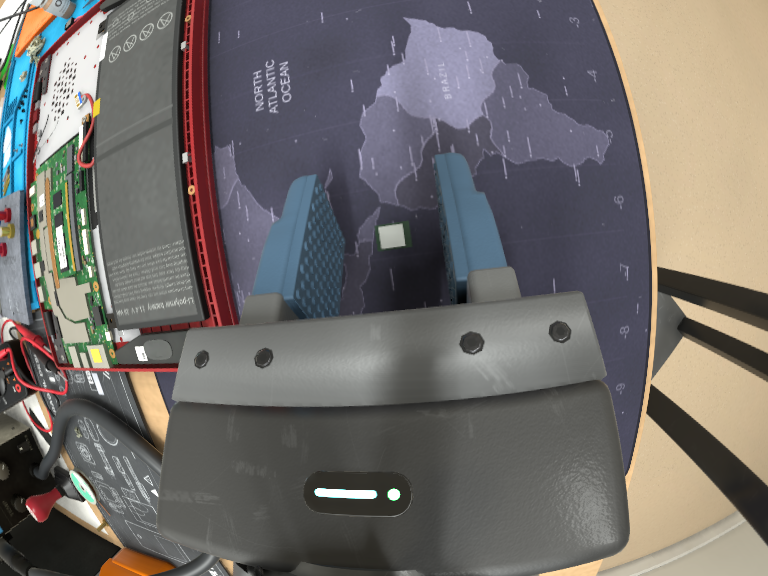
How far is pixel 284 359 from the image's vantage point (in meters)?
0.069

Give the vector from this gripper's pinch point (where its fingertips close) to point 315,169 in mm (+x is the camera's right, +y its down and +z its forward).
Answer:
(-33, -24, 29)

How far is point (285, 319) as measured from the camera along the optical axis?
0.284 feet

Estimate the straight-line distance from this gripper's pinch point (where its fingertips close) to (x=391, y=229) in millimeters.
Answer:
29

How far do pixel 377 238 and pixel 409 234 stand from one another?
0.59 inches

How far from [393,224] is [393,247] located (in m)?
0.011

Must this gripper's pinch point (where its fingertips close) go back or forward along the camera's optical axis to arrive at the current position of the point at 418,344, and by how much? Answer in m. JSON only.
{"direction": "back", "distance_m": 0.062}

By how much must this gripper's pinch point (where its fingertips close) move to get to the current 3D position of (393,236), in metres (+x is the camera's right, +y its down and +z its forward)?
(0.004, 0.009, 0.028)

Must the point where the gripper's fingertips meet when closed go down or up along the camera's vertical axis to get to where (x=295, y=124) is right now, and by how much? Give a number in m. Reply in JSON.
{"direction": "up", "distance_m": 0.049}

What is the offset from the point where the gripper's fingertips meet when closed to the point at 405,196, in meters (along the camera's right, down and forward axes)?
(0.010, -0.009, 0.026)

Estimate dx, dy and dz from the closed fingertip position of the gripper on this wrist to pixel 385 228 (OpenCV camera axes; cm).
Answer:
(0.1, 0.5, 2.8)

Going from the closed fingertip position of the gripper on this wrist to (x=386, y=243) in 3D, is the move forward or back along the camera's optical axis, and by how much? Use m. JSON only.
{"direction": "forward", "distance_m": 0.029}

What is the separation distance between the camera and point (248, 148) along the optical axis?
0.521 ft

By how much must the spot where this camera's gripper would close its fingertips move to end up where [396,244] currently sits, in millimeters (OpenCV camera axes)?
(6, 13, 29)

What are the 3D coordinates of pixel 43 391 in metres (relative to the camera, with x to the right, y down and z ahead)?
(-0.371, 0.113, 0.229)

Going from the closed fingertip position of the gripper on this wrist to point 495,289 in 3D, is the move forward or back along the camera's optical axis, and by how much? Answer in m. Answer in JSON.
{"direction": "back", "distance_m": 0.053}

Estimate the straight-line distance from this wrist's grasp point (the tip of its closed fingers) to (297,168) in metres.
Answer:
0.058

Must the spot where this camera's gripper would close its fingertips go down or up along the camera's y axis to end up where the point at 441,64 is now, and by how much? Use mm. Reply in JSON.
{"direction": "up", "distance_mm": 75}

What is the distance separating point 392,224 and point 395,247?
0.035 ft

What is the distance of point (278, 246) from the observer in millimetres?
96
